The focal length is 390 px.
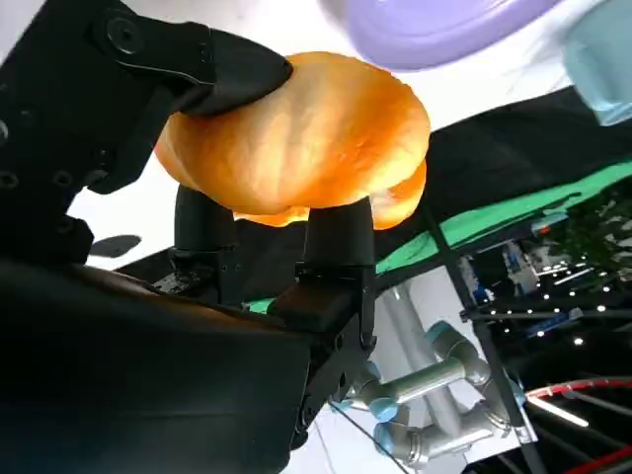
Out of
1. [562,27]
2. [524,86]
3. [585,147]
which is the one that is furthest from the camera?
[585,147]

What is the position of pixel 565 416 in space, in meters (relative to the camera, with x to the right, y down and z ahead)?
(2.589, 1.833, 3.983)

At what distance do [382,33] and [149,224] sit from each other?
312 millimetres

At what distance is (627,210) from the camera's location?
3.297 m

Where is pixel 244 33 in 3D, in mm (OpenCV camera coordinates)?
(-41, -118, 218)

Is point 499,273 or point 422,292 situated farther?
point 499,273

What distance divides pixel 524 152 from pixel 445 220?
22.0cm

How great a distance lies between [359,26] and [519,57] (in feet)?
0.837

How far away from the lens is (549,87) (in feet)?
1.655

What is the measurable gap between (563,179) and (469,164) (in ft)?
0.636

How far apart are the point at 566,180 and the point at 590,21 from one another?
1.732 feet

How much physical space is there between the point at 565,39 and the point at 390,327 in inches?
56.44

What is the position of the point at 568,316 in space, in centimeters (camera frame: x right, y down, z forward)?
(281.8, 85.2, 429.0)

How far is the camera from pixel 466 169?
32.02 inches

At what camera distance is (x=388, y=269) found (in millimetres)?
991

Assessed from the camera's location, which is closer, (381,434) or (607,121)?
(607,121)

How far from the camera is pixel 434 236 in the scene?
31.66 inches

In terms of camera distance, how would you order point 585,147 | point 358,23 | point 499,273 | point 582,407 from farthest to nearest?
1. point 582,407
2. point 499,273
3. point 585,147
4. point 358,23

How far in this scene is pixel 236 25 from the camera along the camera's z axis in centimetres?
21.0

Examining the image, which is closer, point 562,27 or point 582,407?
point 562,27

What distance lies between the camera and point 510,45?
360 millimetres

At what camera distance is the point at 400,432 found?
4.555ft

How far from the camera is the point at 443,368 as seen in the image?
1.225 m
